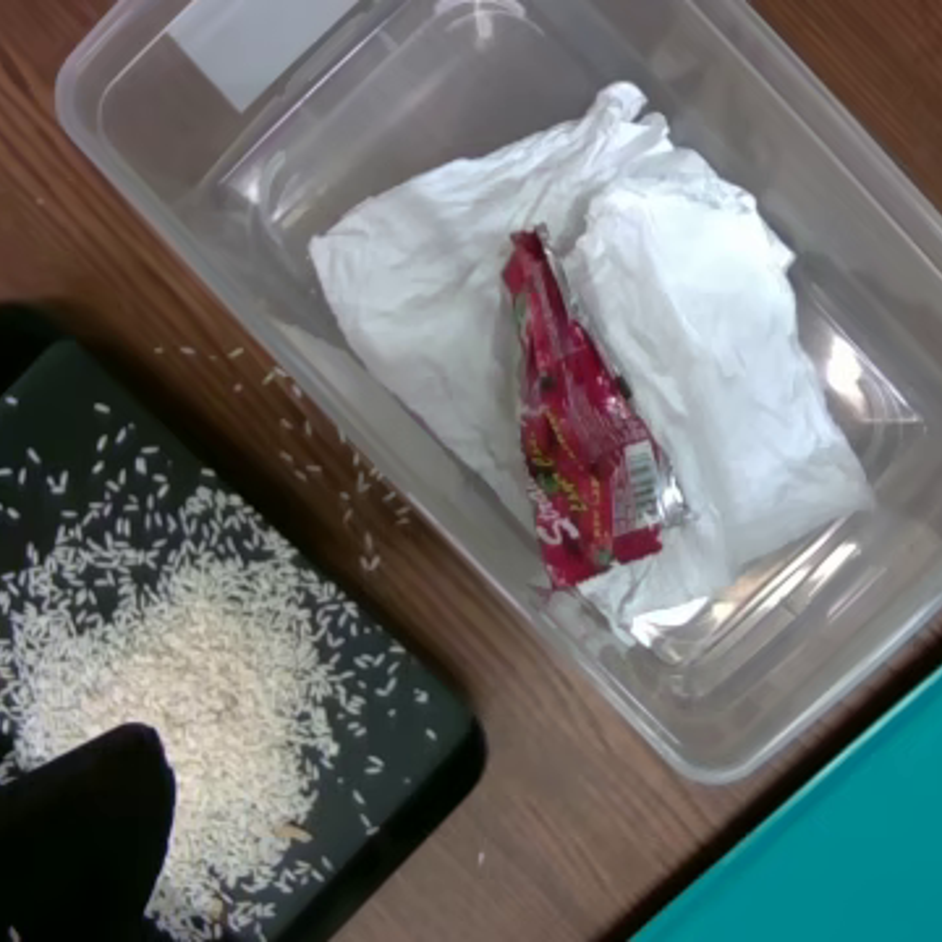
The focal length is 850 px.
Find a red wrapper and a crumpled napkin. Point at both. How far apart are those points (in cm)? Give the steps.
Red wrapper: at (579, 448), depth ≈ 32.5 cm
Crumpled napkin: at (715, 341), depth ≈ 34.8 cm
Difference in the image plane ≈ 7.1 cm
Depth difference = 34.8 − 32.5 = 2.3 cm
Straight-line distance = √(difference in the image plane² + depth difference²) = √(7.1² + 2.3²) = 7.5 cm
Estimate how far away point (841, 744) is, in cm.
38.1
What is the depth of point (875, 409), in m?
0.37
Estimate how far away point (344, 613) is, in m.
0.37
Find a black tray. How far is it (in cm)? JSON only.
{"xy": [401, 710], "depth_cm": 36.8}
